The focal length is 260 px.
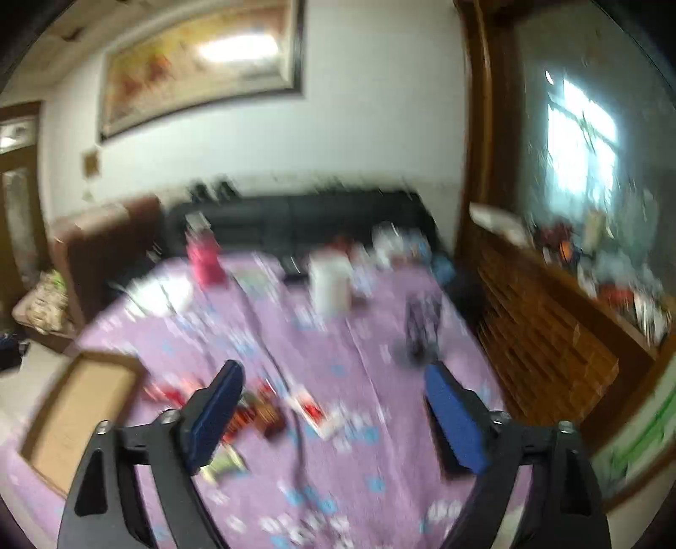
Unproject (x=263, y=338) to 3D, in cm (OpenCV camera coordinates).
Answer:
(-13.4, 9.0, 47.9)

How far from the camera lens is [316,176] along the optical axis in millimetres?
1624

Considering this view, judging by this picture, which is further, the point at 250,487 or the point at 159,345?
the point at 159,345

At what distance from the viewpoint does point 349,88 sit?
1.323m

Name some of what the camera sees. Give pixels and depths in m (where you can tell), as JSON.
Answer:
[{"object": "white carton", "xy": [332, 287], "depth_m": 0.520}, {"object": "pink bottle", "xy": [205, 257], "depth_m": 0.598}, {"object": "small plaque", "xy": [91, 162]}]

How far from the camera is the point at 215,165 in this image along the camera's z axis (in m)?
1.550

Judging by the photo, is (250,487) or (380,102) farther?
(380,102)

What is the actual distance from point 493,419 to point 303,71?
76.27 inches

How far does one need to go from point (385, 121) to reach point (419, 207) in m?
0.636

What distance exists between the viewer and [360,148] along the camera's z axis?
5.023ft

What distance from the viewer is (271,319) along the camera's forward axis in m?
0.537

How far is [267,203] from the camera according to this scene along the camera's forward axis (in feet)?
4.932

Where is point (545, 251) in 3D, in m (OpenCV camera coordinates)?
(0.825, -0.159, 0.756)

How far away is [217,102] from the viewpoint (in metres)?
1.323

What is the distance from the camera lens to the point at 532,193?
3.228ft

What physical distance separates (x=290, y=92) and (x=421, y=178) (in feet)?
3.533

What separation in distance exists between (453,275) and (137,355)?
4.095 feet

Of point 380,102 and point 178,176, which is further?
point 178,176
